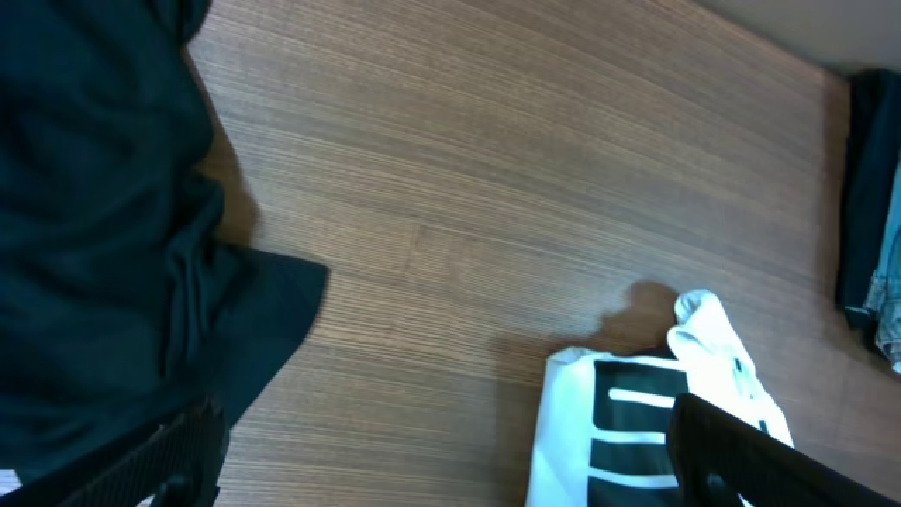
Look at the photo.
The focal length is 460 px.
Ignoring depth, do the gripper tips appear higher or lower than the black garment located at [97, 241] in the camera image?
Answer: lower
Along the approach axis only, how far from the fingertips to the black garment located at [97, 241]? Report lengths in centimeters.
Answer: 14.7
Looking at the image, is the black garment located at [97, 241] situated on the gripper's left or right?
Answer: left
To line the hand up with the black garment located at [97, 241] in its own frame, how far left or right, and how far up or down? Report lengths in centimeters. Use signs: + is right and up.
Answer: (-18.7, -2.7)
